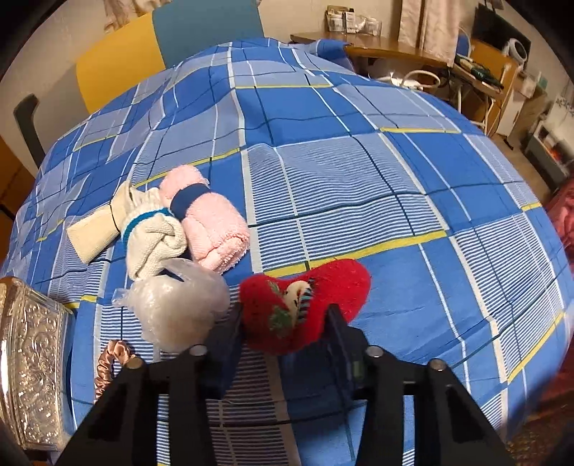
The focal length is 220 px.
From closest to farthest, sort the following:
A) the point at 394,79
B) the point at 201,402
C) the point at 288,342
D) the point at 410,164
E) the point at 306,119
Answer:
the point at 201,402
the point at 288,342
the point at 410,164
the point at 306,119
the point at 394,79

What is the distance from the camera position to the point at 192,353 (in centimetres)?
7.2

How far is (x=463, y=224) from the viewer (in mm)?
165

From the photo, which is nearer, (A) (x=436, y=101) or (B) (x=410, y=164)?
(B) (x=410, y=164)

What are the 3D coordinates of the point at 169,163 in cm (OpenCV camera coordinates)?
(-15.6, -11.8, 25.1)

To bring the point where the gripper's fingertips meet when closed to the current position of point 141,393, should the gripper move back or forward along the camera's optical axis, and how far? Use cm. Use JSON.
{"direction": "back", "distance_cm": 7.9}

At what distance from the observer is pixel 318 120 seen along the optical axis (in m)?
0.254

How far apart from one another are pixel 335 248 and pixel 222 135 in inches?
8.62

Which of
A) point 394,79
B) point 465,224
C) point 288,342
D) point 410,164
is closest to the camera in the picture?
point 288,342

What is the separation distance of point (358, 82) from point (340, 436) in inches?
19.85

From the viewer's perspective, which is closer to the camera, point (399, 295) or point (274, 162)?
point (399, 295)

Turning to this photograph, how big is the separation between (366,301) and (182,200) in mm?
163

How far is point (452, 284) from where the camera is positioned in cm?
14.1

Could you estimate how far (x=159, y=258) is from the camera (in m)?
0.133

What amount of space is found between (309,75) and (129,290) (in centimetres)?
43.3

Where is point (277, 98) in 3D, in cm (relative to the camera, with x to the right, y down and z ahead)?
(-1.2, -22.9, 27.5)

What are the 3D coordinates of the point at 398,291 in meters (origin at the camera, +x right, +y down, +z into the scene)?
(0.084, 0.030, 0.146)

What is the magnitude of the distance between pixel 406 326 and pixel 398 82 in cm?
86.8

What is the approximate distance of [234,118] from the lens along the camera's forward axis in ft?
0.902

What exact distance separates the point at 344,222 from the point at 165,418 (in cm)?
21.6

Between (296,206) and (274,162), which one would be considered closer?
(296,206)

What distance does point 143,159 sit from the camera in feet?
0.873

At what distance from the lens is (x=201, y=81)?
314 mm

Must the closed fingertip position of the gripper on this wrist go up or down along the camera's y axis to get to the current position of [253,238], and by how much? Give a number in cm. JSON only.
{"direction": "up", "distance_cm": 4.7}

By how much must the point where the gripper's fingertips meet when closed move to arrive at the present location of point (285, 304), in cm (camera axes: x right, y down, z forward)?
(-0.1, -0.7, -1.0)

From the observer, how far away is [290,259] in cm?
16.9

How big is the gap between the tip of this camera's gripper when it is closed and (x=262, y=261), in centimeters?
5.4
